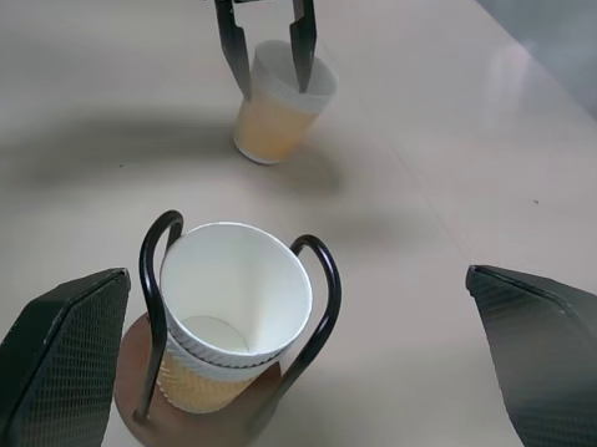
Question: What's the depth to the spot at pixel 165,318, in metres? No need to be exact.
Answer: Roughly 0.19 m

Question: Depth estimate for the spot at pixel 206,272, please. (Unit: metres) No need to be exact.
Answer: Roughly 0.25 m

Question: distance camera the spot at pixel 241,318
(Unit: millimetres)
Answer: Roughly 270 mm

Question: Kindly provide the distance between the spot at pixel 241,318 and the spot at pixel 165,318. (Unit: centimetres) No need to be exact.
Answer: Roughly 8 cm

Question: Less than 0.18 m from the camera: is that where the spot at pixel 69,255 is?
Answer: No

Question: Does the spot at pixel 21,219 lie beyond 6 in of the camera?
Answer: Yes

